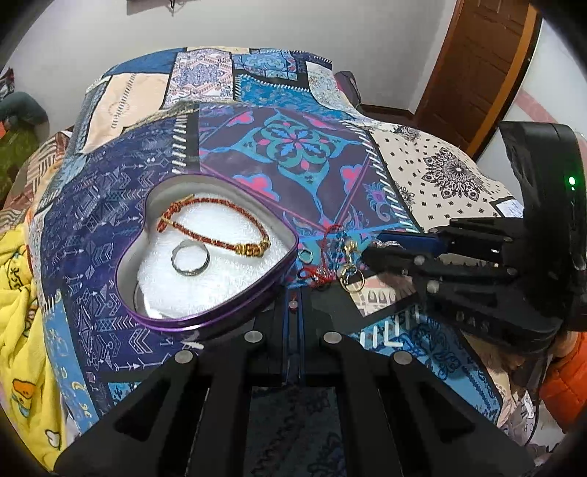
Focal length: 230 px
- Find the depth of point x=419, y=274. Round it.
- Roughly 12 cm from the viewpoint.
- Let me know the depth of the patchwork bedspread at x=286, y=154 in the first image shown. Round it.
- Maybe 20 cm.
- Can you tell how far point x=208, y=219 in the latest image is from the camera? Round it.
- It's roughly 13 cm from the lens.
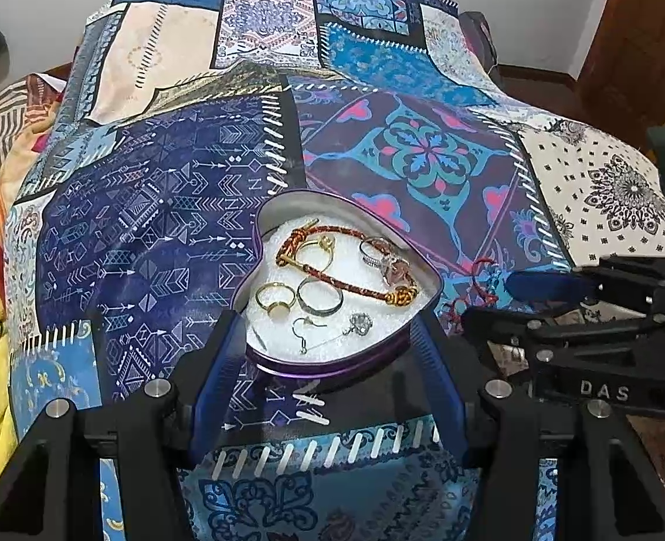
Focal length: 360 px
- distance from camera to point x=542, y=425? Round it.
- Depth: 7 cm.
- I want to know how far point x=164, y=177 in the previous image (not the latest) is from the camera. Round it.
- I'd estimate 17 cm.
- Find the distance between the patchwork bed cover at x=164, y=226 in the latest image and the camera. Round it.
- About 20 cm from the camera.
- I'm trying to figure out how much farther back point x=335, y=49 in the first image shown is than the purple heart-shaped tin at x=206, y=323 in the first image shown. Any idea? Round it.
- About 103 cm.
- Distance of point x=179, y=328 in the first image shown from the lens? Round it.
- Around 9 cm.
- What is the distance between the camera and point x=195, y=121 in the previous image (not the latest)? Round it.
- It's roughly 20 cm from the lens.
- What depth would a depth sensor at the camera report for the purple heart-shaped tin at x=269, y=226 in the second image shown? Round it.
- 18 cm or so.
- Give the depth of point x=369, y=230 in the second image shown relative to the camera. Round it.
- About 19 cm from the camera.
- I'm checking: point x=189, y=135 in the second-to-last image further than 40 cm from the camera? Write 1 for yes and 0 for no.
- 0
